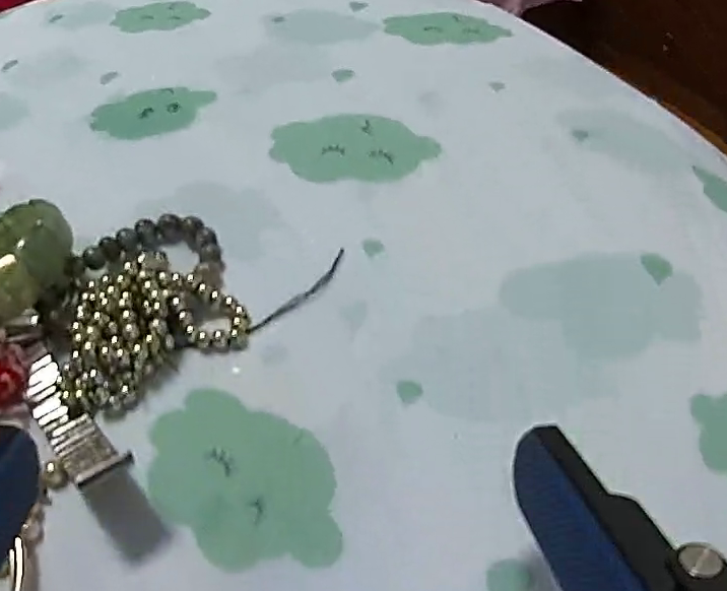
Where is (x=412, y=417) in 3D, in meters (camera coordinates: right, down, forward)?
(0.014, 0.034, 0.169)

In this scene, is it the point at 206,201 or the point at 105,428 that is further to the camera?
the point at 206,201

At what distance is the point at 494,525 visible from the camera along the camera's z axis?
14.3 centimetres

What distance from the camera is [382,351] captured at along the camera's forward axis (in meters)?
0.186

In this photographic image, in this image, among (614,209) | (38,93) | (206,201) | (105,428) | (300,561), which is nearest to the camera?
(300,561)

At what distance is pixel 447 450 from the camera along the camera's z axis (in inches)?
6.31

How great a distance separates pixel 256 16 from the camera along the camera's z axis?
13.66 inches

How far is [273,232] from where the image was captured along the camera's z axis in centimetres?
22.4

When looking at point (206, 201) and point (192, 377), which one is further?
point (206, 201)

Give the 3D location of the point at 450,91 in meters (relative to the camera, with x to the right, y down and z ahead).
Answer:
(0.042, -0.094, 0.278)

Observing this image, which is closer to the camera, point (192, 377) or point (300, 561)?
point (300, 561)

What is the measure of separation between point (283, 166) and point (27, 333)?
122 millimetres

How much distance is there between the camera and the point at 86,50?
0.338 metres

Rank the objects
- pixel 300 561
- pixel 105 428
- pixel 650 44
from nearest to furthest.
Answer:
1. pixel 300 561
2. pixel 105 428
3. pixel 650 44

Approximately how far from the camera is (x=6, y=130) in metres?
0.286

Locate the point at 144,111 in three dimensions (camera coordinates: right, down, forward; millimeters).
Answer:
(-107, -92, 285)

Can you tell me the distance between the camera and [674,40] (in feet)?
4.191

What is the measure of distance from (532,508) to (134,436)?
0.113m

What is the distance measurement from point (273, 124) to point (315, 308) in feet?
0.362

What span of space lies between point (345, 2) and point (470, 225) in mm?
211

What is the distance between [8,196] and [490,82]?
0.232 meters

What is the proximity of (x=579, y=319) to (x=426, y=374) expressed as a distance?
0.051m

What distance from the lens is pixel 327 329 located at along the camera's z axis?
19.3 cm
